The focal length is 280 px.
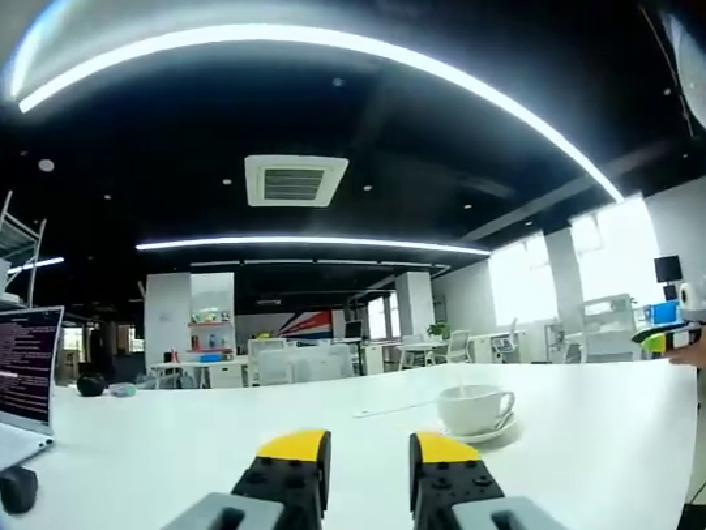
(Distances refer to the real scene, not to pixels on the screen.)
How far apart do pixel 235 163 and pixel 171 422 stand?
2604 millimetres

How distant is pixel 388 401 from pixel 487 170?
3.224m

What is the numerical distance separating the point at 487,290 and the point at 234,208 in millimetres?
5279

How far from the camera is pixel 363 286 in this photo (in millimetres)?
6189

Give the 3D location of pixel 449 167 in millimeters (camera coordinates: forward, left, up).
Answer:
(2976, -1111, 1174)

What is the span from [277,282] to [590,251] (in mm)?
6174

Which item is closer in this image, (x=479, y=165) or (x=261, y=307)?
(x=479, y=165)

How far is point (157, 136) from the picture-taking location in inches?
72.04

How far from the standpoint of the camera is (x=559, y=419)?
29.9cm

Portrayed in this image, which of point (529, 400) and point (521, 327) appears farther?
point (521, 327)

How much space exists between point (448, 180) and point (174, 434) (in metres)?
3.527

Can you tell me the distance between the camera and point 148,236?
132.83 inches

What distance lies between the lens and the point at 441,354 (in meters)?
4.254

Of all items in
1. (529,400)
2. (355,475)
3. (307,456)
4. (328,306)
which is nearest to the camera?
(307,456)

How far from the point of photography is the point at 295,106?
200.0cm

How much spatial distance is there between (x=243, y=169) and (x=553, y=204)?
15.065 ft

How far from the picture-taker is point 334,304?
581.5cm

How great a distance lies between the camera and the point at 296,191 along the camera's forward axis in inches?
115.49

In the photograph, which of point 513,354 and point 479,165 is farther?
point 513,354

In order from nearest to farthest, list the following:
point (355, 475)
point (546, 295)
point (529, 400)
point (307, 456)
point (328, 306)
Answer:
point (307, 456) → point (355, 475) → point (529, 400) → point (546, 295) → point (328, 306)

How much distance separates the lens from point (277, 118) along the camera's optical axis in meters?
2.084

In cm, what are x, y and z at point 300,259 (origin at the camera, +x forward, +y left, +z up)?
(549.5, 104.5, 12.9)

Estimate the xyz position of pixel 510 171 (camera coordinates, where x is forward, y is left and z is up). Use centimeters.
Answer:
(298.9, -198.4, 127.2)
